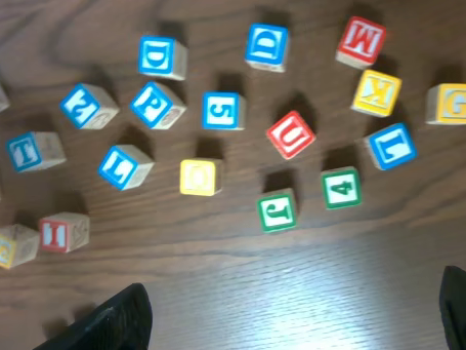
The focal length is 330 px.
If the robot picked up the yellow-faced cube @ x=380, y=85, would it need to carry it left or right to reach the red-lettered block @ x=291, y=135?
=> left
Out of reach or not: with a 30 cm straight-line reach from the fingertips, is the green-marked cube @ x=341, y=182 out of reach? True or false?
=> False
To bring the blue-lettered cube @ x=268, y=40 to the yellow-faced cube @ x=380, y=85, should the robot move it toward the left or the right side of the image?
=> right
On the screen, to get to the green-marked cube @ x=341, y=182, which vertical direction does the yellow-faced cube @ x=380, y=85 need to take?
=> down
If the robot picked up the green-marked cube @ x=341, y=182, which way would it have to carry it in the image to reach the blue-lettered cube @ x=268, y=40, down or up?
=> up
